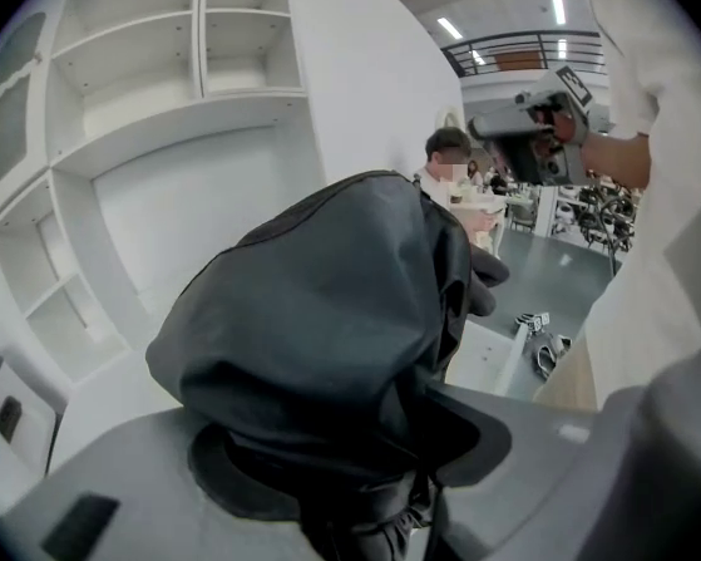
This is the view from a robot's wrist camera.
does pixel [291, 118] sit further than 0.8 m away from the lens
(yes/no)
no
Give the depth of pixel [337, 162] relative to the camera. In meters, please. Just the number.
0.808
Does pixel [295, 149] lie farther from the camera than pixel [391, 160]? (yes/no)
no
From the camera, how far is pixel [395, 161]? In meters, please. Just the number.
1.039
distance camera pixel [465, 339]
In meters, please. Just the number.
0.341
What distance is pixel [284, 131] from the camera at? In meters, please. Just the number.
0.579
